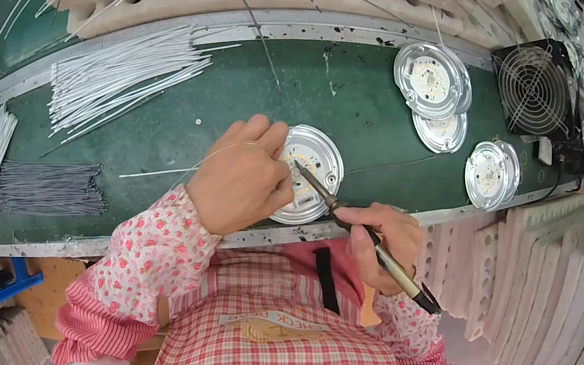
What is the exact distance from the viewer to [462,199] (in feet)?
1.148

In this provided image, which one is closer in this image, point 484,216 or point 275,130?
point 275,130

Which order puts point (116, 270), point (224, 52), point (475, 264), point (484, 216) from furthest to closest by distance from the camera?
point (484, 216), point (475, 264), point (224, 52), point (116, 270)

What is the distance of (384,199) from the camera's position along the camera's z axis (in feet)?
1.049

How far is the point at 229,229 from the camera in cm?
22.9

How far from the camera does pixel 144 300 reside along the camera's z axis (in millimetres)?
209

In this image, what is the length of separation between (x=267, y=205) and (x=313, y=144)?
91mm

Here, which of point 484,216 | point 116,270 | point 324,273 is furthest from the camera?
point 484,216

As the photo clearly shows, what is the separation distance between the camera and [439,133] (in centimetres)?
32.8

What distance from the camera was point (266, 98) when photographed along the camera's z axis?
0.286 metres

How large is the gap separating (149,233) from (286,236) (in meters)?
0.155

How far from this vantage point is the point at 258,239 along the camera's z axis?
29.6 centimetres

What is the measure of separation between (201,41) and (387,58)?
0.751 ft

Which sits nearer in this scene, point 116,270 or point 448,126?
point 116,270

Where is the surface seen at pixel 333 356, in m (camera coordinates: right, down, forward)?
(0.039, 0.156, 0.205)

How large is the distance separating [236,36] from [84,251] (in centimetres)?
31.7

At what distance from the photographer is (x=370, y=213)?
0.227 meters

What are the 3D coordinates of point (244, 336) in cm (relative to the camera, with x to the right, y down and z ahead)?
(-4.3, 14.3, 22.0)

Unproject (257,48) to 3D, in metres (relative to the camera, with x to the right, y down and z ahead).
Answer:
(-0.037, -0.154, 0.279)

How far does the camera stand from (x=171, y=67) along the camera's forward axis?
256mm

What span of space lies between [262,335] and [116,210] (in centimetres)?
21.2

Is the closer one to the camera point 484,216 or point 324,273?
point 324,273

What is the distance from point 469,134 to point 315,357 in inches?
14.44
